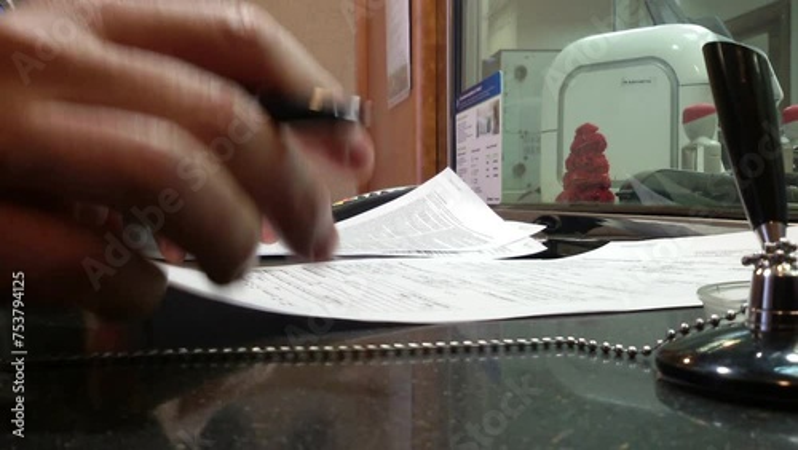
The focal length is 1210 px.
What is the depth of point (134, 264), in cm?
37.7
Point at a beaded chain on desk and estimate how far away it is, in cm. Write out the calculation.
Position in the image: (387, 350)
Edges: (29, 363), (744, 311)
Size in pixels = √((744 − 29)² + (363 − 311)²) = 717 px
Real size ≈ 23.8 cm
Distance from the camera = focal length × real size ÷ size in pixels = 1210 × 23.8 ÷ 717 = 40.2 cm
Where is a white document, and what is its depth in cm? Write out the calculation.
Position in the image: (489, 284)
Edges: (177, 284), (747, 270)
Size in pixels = √((747 − 177)² + (284 − 270)²) = 570 px
Real size ≈ 25.7 cm
Distance from the camera = focal length × real size ÷ size in pixels = 1210 × 25.7 ÷ 570 = 54.6 cm
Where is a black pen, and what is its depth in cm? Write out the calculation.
Position in the image: (315, 107)
Edges: (259, 102), (369, 110)
Size in pixels = √((369 − 259)² + (110 − 102)²) = 110 px
Real size ≈ 3.5 cm
Distance from the camera = focal length × real size ÷ size in pixels = 1210 × 3.5 ÷ 110 = 38.5 cm
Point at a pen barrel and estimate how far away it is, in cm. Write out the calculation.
Position in the image: (750, 133)
Edges: (730, 42), (774, 241)
Size in pixels = √((774 − 730)² + (241 − 42)²) = 204 px
Real size ≈ 6.1 cm
Distance from the camera = focal length × real size ÷ size in pixels = 1210 × 6.1 ÷ 204 = 36.2 cm
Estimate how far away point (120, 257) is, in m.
0.37
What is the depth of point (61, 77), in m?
0.35
